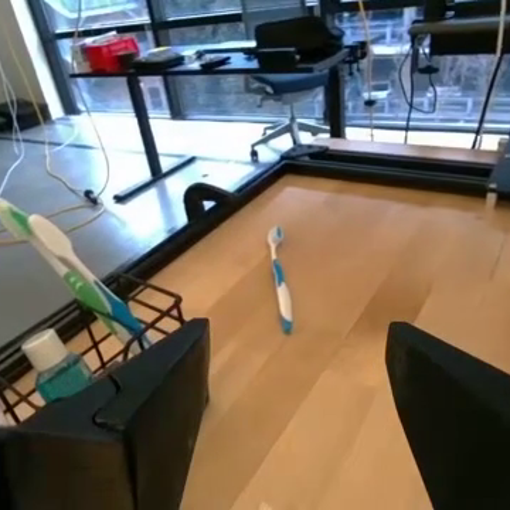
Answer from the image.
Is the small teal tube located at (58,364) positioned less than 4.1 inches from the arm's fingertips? No.
